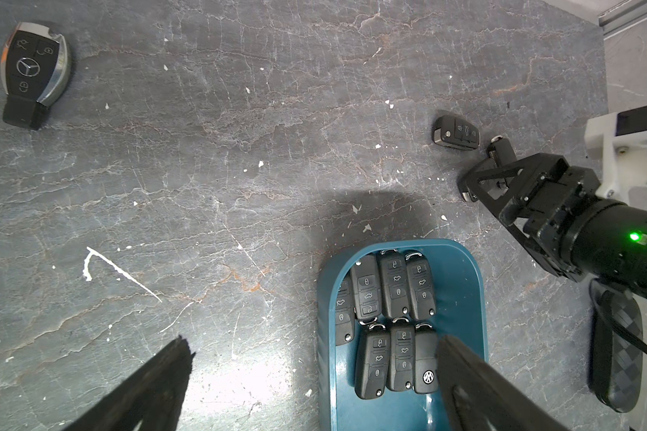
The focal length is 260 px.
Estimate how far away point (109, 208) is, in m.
0.211
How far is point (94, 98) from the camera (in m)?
0.212
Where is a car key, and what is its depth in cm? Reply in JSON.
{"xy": [401, 329], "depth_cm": 27.4}
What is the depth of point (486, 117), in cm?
35.7
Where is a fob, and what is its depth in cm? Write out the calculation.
Location: (36, 55)
Opposite edges: (20, 126), (45, 26)
Apparent span = sqrt((45 - 20)^2 + (126 - 26)^2) = 103 px
Real span ≈ 7.5 cm
Distance = focal length * real span / apparent span = 260 * 7.5 / 103 = 18.9 cm
